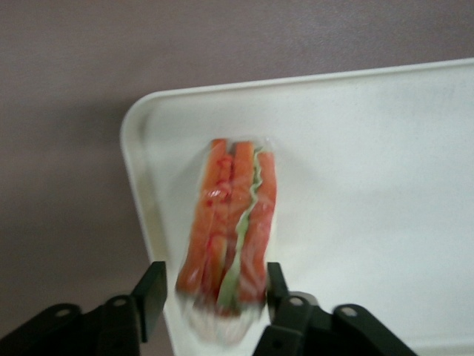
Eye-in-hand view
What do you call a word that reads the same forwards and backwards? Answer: A word like that is called a palindrome.
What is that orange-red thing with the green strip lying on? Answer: A cream-white tray
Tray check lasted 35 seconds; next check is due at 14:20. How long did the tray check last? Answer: The tray check lasted 35 seconds.
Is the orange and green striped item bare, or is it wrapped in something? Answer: It is wrapped in clear plastic.
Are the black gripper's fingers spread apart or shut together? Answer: Open, spread apart
Tell me how much farther the gripper must advance to line up with the cream tray seen at (370, 148). I need it in centimeters. Answer: Approx. 6.2 centimeters
Tell me the sideways distance I'd have to cover to line up with the spot seen at (233, 222). I need it in centimeters. Answer: 0.9 centimeters right
I'm aiming for the cream tray seen at (370, 148): left or right from here? Answer: Right
